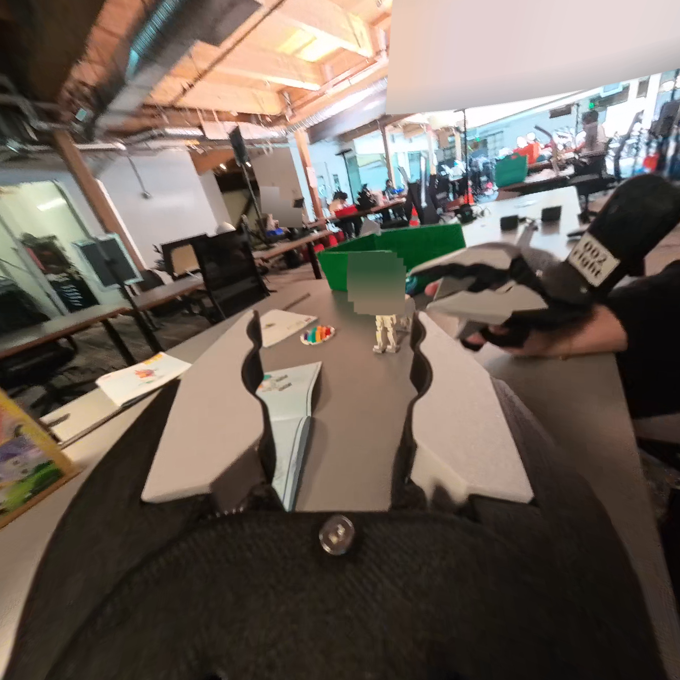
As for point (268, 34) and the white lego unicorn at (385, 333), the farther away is point (268, 34).
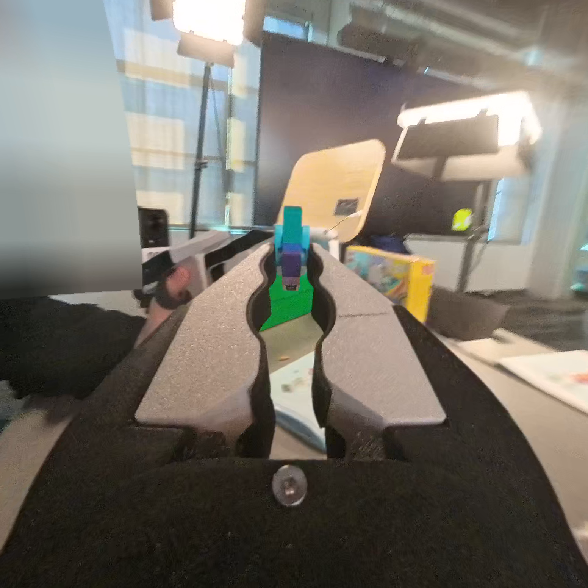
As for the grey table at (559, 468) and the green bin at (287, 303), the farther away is the green bin.
